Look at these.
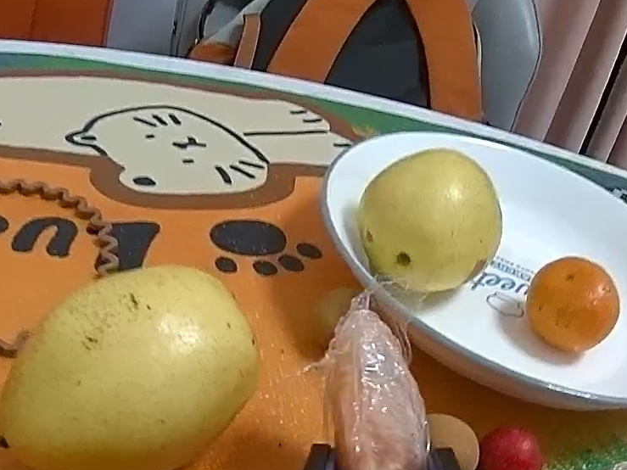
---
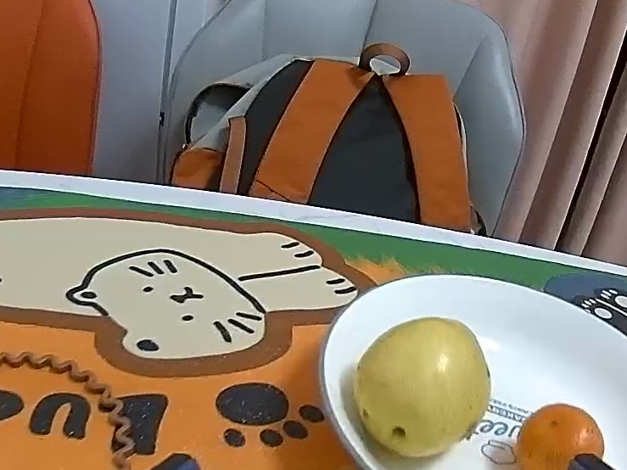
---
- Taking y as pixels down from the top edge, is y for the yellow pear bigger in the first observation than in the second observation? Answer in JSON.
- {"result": "no"}
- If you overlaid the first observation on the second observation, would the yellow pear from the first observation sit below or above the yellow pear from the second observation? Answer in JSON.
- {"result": "above"}
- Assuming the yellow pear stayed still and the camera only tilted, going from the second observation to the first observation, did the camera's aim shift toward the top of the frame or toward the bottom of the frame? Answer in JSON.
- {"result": "toward the bottom of the frame"}
